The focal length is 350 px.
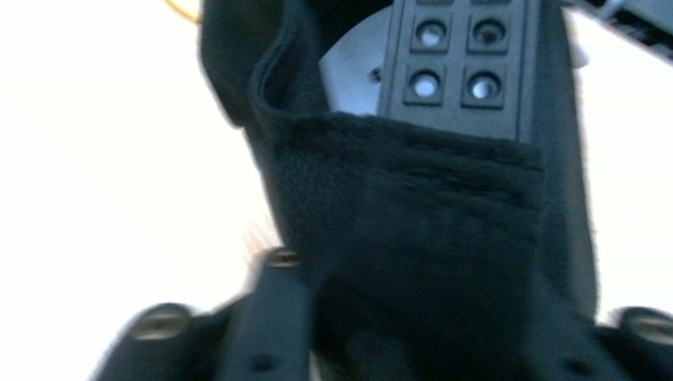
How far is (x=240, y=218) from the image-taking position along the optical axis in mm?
179

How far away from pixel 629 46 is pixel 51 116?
19.46 inches

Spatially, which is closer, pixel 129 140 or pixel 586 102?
pixel 129 140

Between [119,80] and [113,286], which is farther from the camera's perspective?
[119,80]

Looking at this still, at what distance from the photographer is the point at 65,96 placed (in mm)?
203

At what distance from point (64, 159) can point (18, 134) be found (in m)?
0.031

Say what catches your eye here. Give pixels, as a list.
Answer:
- cloth (413, 215)

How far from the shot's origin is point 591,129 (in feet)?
0.874

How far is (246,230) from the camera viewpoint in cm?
17.6

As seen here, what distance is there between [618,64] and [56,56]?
46.2cm

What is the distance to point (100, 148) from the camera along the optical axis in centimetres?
18.7

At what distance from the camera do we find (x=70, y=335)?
5.51 inches

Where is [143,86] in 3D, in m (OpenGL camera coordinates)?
(-0.121, 0.065, -0.217)

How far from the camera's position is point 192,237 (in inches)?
6.66

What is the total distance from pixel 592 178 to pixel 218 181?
24.7 centimetres

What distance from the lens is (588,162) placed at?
245 millimetres

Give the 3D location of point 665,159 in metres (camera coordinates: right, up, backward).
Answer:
(0.251, 0.023, -0.261)

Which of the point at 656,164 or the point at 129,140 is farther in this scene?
the point at 656,164
